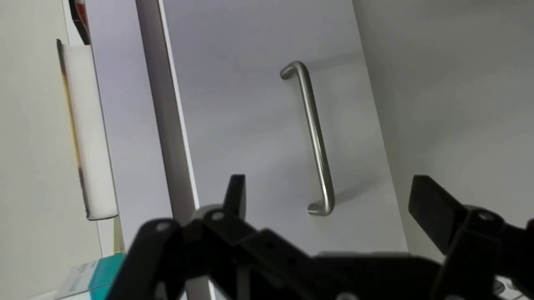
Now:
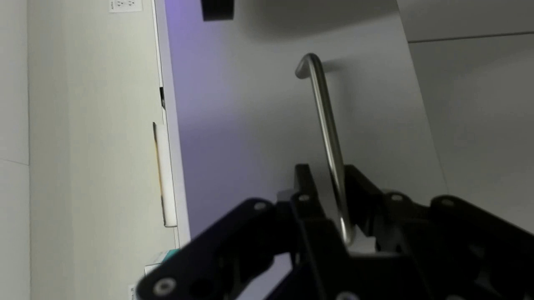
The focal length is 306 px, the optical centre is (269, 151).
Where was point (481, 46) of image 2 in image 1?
out of view
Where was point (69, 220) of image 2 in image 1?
out of view
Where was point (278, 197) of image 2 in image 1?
moved
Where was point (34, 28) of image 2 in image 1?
out of view
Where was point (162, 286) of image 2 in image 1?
on the gripper
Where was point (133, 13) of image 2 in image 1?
out of view
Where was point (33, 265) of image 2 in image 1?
out of view
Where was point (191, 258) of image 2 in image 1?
on the gripper
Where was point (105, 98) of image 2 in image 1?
out of view
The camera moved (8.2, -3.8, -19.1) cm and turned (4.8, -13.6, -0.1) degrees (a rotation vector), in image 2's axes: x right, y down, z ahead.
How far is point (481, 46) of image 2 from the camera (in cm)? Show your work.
Match in image 1: out of view, so can't triangulate
Depth ≈ 59.1 cm
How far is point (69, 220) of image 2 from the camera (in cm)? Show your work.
Match in image 1: out of view, so can't triangulate
Depth ≈ 91.4 cm
